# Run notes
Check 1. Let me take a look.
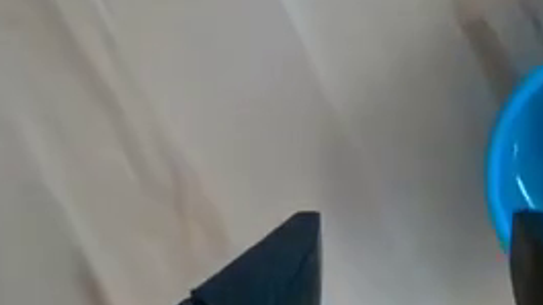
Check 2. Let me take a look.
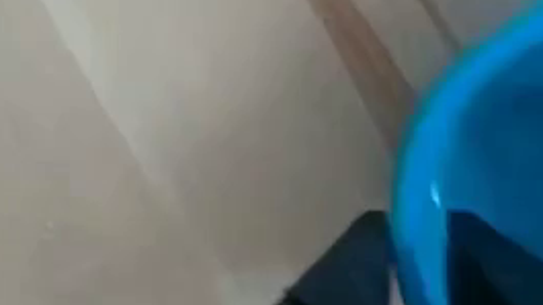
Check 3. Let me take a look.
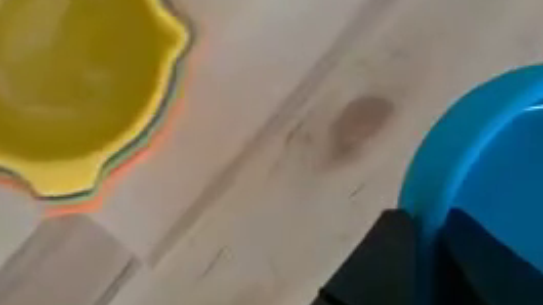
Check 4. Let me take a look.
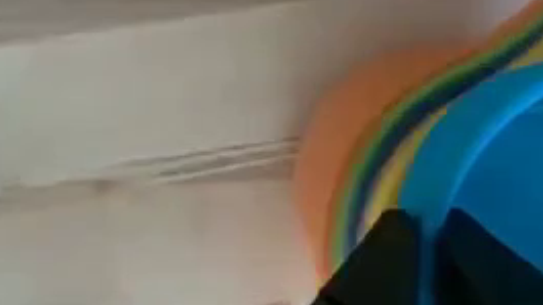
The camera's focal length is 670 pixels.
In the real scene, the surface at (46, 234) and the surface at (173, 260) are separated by 3 cm, point to point.
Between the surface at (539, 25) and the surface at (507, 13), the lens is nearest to the surface at (539, 25).
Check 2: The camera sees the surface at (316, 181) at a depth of 13 cm.
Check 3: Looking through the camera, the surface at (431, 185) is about 10 cm away.
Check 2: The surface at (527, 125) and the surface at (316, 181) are 4 cm apart.
